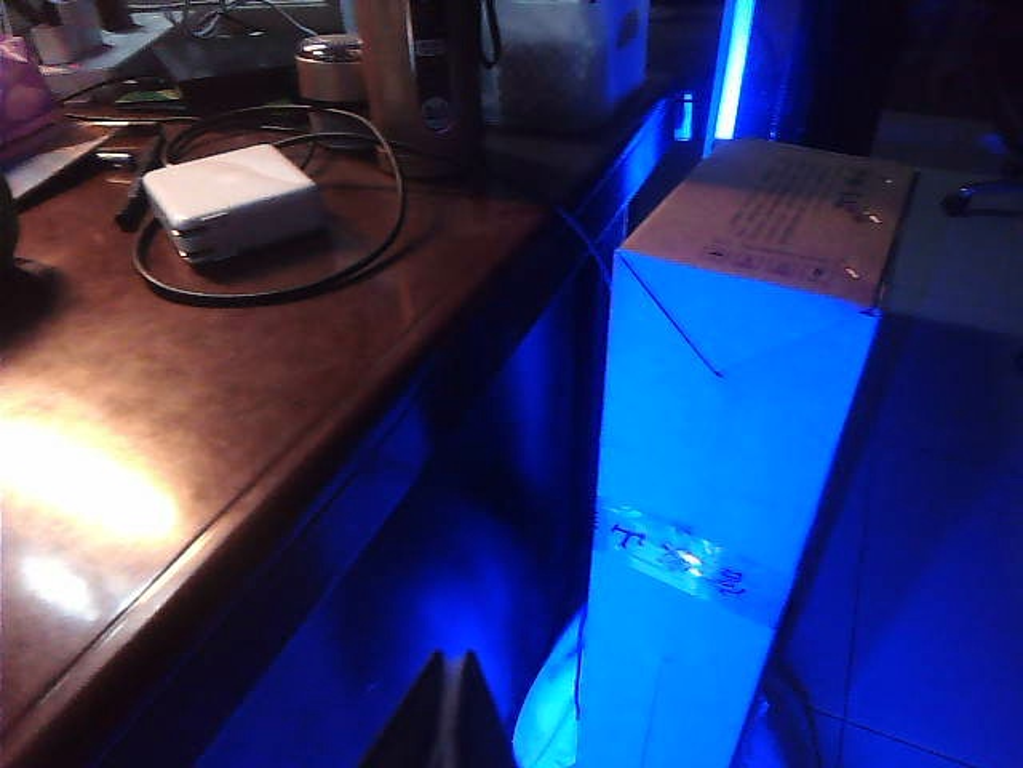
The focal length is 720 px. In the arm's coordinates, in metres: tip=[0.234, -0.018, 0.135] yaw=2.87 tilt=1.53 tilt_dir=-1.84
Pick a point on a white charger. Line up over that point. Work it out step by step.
White charger: at (234, 199)
Where the gripper would land: below the picture
Error right in the picture ≈ -0.155 m
Error up in the picture ≈ 0.317 m
Picture right, in the arm's axes = (cos(yaw), sin(yaw)) = (cos(2.87), sin(2.87)) = (-0.963, 0.268)
Picture up, in the arm's axes = (-sin(yaw), cos(yaw)) = (-0.268, -0.963)
Move = error right · picture right + error up · picture up = -0.155 · (-0.963, 0.268) + 0.317 · (-0.268, -0.963) = (0.064, -0.347) m
New position = tip + move = (0.234, -0.018) + (0.064, -0.347) = (0.298, -0.365) m
Distance to move = √(0.064² + (-0.347)²) = 0.353 m
Lined up before the move (within 0.02 m)? 0.353 ≥ 0.02, so no
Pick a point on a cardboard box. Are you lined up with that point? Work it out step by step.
Cardboard box: at (728, 466)
Where the gripper would land: below the picture
Error right in the picture ≈ 0.100 m
Error up in the picture ≈ 0.224 m
Picture right, in the arm's axes = (cos(yaw), sin(yaw)) = (cos(2.87), sin(2.87)) = (-0.963, 0.268)
Picture up, in the arm's axes = (-sin(yaw), cos(yaw)) = (-0.268, -0.963)
Move = error right · picture right + error up · picture up = 0.100 · (-0.963, 0.268) + 0.224 · (-0.268, -0.963) = (-0.156, -0.189) m
New position = tip + move = (0.234, -0.018) + (-0.156, -0.189) = (0.078, -0.207) m
Distance to move = √((-0.156)² + (-0.189)²) = 0.245 m
Lined up (within 0.02 m)? 0.245 ≥ 0.02, so no
